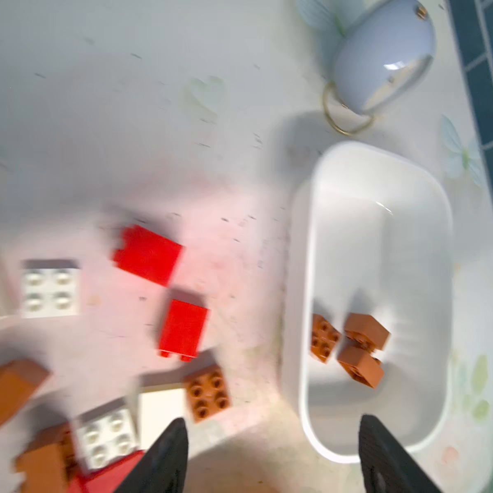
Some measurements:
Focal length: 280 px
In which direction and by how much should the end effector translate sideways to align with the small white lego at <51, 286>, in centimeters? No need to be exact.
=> Roughly 16 cm left.
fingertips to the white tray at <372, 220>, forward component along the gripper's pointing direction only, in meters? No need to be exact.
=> About 0.25 m along the axis.
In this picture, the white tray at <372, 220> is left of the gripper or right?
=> Right, no doubt.
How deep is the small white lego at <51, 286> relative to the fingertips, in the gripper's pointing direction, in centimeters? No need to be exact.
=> Roughly 11 cm ahead of the tips.
